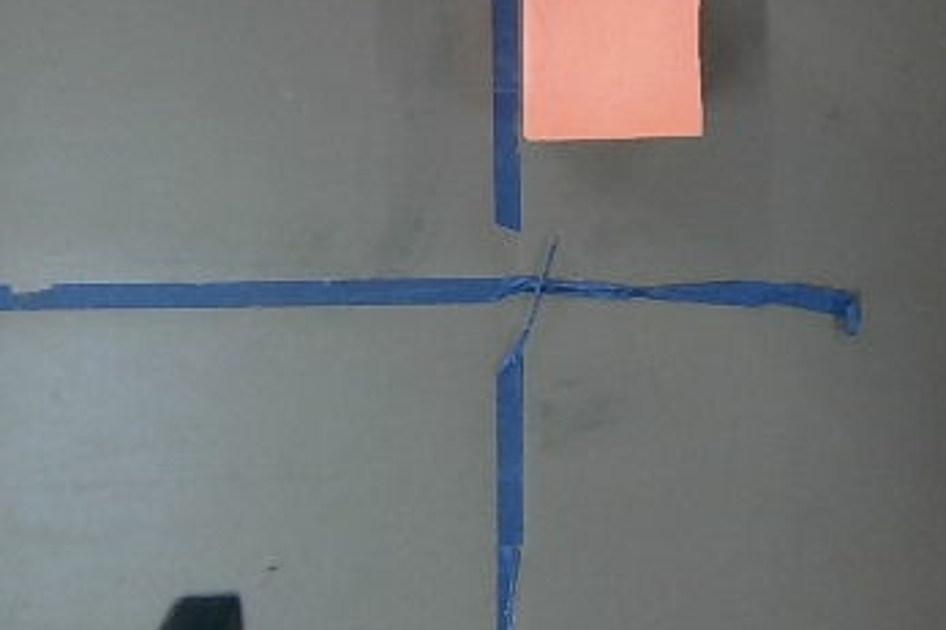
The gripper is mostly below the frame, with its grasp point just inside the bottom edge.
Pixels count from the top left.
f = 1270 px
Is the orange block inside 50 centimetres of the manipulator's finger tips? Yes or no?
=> Yes.
